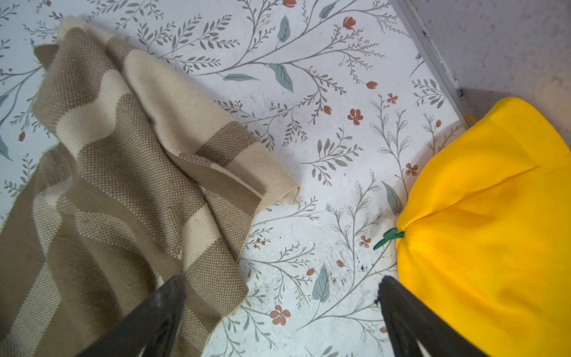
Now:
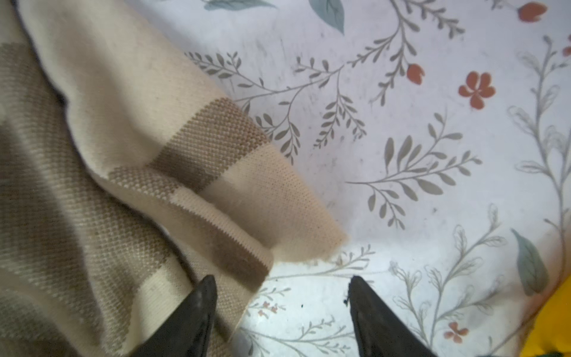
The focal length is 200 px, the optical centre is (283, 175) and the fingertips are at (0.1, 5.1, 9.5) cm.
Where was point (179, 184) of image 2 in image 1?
[212, 162]
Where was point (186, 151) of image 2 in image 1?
[214, 147]
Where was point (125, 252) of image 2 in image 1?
[186, 194]
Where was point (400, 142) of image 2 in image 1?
[324, 141]
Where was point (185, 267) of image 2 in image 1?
[212, 212]
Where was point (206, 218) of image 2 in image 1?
[229, 175]
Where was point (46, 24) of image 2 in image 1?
[145, 86]
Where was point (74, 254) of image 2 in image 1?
[153, 198]
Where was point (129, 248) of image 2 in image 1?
[188, 192]
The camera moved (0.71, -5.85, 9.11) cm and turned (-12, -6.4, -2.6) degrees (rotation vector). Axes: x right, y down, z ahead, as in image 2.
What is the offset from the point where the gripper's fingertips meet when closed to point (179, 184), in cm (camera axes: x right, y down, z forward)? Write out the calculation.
In image 1: (212, 162)
Lens distortion: small
With the camera's turn undone = (212, 162) rotated by (12, 6.4, 2.6) degrees = (236, 117)
Disparity in y = 117 - 184 = -67 px
Pixels from centre = 117 - 175 = -58 px
Depth = (focal length * move down - pixels from centre * move ahead) / disparity = (200 * (-5.85) - (-58) * 9.11) / (-67) = (-1170 - (-528.38)) / (-67) = -641.62 / (-67) = 9.6 cm
Right of the camera = (x - centre x) * depth / focal length = (179 - 283) * 9.6 / 200 = -5.0 cm
Down from the camera = (y - centre y) * depth / focal length = (184 - 175) * 9.6 / 200 = 0.4 cm
From the fingertips = (right, down, depth) - fingertips = (-5.0, 0.4, 9.6) - (0.1, 5.1, 9.5) = (-5.1, -4.7, 0.1) cm
Would the fingertips close on that exact spot? no
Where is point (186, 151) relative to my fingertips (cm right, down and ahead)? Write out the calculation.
In image 1: (214, 147)
Lens distortion: small
With the camera's turn undone = (214, 147) rotated by (12, 6.4, 2.6) degrees = (238, 101)
Disparity in x = 238 - 186 = 52 px
Pixels from centre = 238 - 283 = -45 px
Depth = (focal length * move right - pixels from centre * move ahead) / disparity = (200 * 0.71 - (-45) * 9.11) / 52 = (142 - (-409.95)) / 52 = 551.95 / 52 = 10.6 cm
Right of the camera = (x - centre x) * depth / focal length = (186 - 283) * 10.6 / 200 = -5.1 cm
Down from the camera = (y - centre y) * depth / focal length = (151 - 175) * 10.6 / 200 = -1.3 cm
From the fingertips = (right, down, depth) - fingertips = (-5.1, -1.3, 10.6) - (0.1, 5.1, 9.5) = (-5.2, -6.4, 1.1) cm
Would the fingertips close on that exact spot? no
